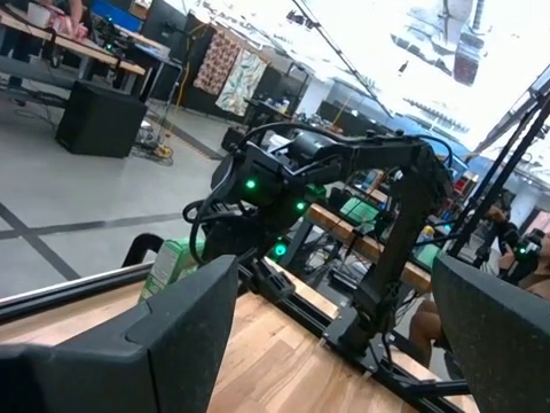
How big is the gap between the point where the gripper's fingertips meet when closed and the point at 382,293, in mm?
641

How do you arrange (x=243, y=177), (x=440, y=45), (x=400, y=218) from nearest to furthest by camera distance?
(x=243, y=177) → (x=400, y=218) → (x=440, y=45)

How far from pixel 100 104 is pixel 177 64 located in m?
1.285

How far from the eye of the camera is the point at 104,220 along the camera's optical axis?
8.402ft

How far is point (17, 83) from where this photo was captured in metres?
3.410

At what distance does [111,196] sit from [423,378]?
267.6cm

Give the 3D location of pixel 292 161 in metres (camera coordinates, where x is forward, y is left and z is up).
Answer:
(0.486, -0.024, 0.059)

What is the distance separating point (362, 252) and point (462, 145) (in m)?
3.609

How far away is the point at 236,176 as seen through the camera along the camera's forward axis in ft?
1.462

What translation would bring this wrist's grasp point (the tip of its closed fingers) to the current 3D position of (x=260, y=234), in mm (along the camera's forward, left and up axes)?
(383, 37, -17)

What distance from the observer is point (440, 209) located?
0.615m

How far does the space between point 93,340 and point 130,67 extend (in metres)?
3.871

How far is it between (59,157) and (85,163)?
7.62 inches

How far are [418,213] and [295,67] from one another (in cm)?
489.2

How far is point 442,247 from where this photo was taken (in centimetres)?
193.6

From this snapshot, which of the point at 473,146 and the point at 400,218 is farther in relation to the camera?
the point at 473,146

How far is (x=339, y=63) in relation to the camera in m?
4.975

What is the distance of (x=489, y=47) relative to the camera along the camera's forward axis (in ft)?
12.674

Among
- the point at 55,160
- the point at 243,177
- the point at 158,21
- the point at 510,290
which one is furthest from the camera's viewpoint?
the point at 158,21

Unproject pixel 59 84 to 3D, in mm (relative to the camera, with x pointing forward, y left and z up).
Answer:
(3333, 1846, 1048)

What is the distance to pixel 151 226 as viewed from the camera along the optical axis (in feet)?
9.142

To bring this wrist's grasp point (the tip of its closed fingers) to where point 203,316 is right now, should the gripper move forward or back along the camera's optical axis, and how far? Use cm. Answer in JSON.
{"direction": "back", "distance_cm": 2.9}

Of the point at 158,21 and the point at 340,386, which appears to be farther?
the point at 158,21

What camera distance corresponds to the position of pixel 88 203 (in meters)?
2.660

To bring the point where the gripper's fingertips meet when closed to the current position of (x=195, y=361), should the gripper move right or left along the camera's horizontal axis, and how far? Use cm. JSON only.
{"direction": "left", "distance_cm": 3.5}

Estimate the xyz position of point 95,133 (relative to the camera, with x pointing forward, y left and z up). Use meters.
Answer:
(3.305, 1.528, 0.623)
